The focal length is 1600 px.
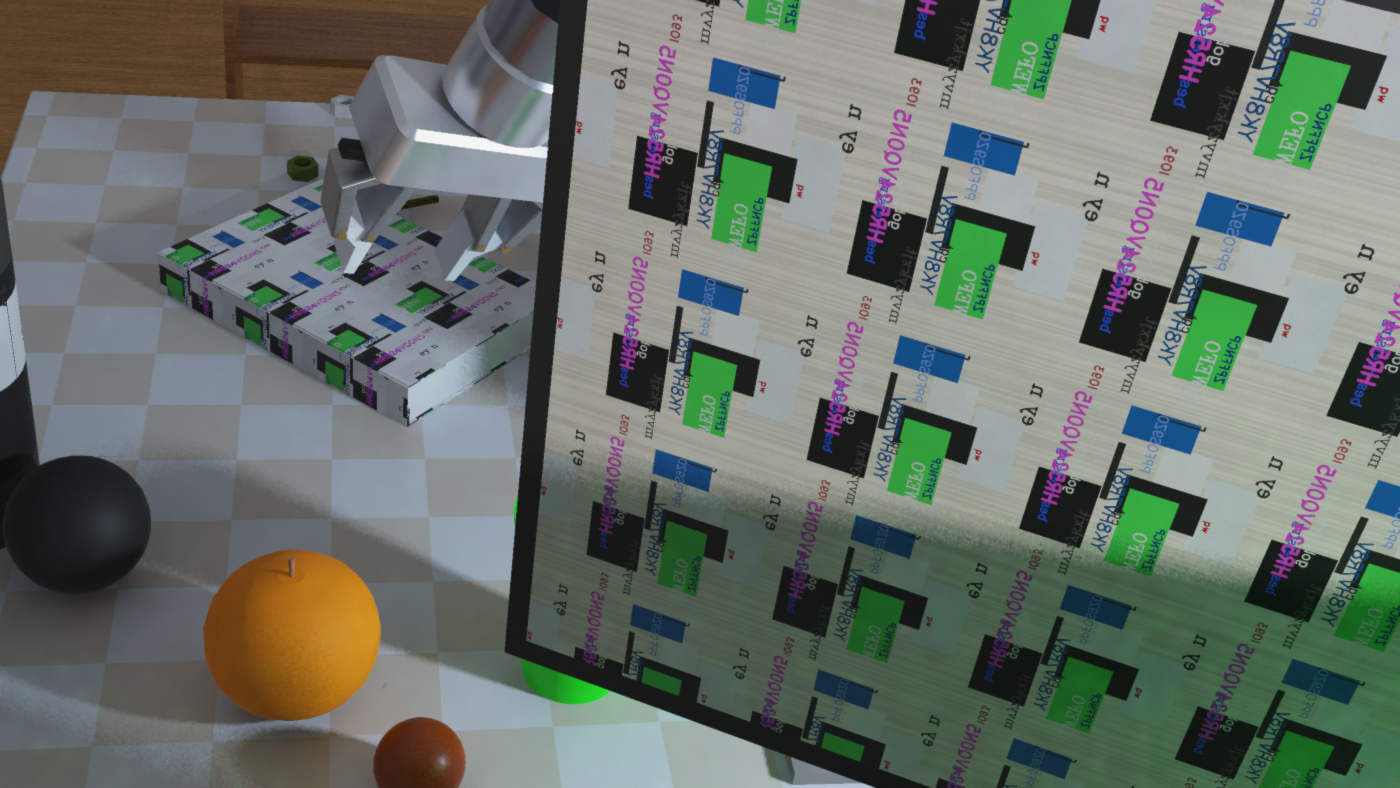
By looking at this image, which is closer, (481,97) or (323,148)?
(481,97)

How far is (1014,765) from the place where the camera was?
1.877 feet

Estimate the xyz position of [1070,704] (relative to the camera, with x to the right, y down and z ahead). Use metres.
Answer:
(0.127, 0.107, 0.549)

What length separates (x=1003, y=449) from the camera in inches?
19.92

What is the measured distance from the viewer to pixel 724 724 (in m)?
0.61

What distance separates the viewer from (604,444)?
561 mm

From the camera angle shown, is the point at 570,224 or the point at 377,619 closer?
the point at 570,224

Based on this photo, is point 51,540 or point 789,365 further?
point 51,540

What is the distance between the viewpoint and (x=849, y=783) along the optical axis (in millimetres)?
747

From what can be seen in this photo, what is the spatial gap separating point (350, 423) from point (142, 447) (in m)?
0.11

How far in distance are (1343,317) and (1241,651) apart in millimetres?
125

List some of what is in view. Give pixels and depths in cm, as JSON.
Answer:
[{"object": "book", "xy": [361, 318], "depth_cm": 95.6}]

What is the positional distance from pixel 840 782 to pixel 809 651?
0.19m

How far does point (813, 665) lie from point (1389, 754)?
19.3cm

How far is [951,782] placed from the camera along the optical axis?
1.925ft

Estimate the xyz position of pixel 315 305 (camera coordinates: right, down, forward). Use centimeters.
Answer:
(-23.1, -5.3, 96.1)

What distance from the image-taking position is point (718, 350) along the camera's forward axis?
0.52 m

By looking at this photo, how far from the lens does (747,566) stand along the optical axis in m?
0.57
